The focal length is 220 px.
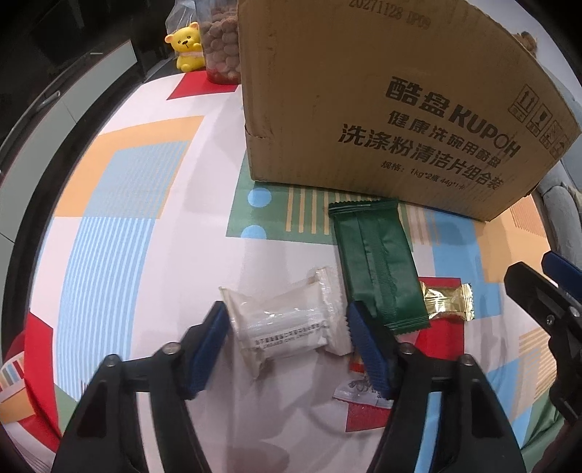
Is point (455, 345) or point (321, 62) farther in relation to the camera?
point (455, 345)

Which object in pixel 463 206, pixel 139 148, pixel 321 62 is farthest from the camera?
pixel 139 148

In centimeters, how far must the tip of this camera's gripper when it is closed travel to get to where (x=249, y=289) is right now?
2.6

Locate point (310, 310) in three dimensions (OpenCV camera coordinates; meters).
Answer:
(0.011, 0.031, 0.107)

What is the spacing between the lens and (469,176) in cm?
11.3

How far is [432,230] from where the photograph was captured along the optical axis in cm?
15.6

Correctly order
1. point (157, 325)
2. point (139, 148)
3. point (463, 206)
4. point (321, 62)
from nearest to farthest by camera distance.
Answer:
point (321, 62) → point (157, 325) → point (463, 206) → point (139, 148)

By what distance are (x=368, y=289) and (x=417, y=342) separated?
57 mm

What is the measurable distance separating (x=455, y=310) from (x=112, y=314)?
9.73 inches

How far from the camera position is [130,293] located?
127 mm

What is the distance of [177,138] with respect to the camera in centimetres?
18.2

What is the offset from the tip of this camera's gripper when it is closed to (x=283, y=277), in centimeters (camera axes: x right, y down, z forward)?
(-0.3, -1.7, 0.7)

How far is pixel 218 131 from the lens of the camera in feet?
0.609

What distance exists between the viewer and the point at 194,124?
0.625 ft

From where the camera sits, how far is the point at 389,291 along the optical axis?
12.2cm

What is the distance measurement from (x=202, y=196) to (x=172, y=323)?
94 mm

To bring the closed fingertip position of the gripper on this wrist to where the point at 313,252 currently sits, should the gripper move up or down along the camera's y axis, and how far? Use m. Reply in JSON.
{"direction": "up", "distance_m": 0.032}

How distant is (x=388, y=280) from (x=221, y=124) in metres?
0.199

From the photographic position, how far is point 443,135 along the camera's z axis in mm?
90

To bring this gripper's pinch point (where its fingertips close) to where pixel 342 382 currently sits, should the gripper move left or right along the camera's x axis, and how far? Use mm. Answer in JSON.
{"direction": "right", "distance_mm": 32}

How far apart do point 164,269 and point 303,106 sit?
13.1 cm

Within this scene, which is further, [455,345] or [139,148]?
[139,148]

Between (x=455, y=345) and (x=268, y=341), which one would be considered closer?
(x=268, y=341)

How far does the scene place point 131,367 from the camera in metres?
0.061

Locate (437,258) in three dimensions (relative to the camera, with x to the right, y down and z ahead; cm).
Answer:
(11.6, 0.9, 14.7)

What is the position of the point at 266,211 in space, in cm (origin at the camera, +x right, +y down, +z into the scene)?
(-1.5, -2.5, 15.4)

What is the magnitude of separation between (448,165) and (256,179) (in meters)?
0.132
